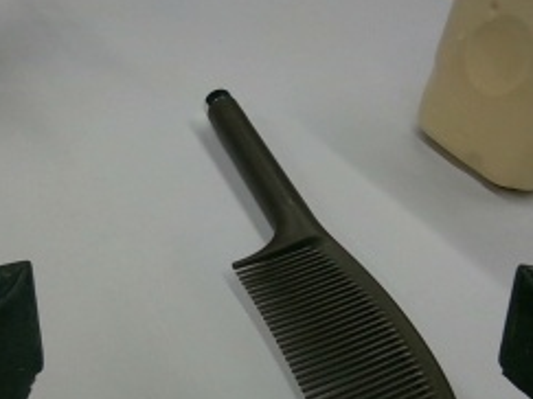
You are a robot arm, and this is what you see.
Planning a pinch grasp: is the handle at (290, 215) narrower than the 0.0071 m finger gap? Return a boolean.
False

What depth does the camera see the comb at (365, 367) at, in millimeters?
Roughly 169 mm.

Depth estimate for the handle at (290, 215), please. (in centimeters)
Roughly 21.3 cm from the viewpoint.

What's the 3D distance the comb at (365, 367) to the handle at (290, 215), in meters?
It's about 0.075 m.

